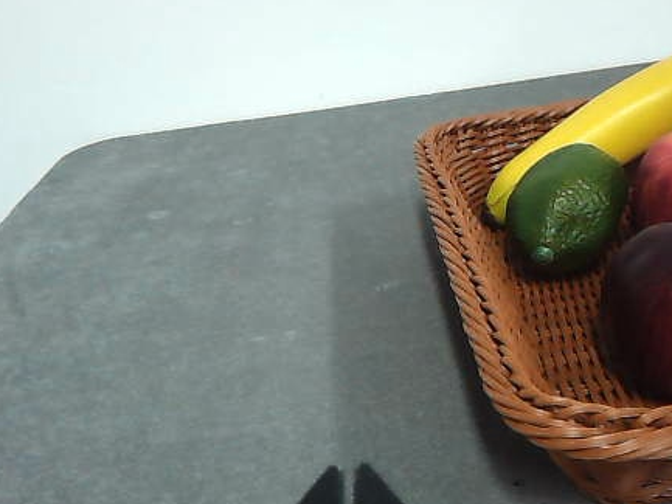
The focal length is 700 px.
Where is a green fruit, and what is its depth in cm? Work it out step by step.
Pixel: (567, 200)
Edges: (529, 261), (605, 153)
Size in the image = √((605 - 529)² + (261 - 153)²) = 132 px
Real size ≈ 7.0 cm
Depth = focal length · real size / size in the image = 700 · 7.0 / 132 = 37.1 cm
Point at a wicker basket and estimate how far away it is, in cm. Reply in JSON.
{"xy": [633, 452], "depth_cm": 20.3}
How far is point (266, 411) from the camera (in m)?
0.324
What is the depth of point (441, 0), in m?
0.660
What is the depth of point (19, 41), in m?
0.659
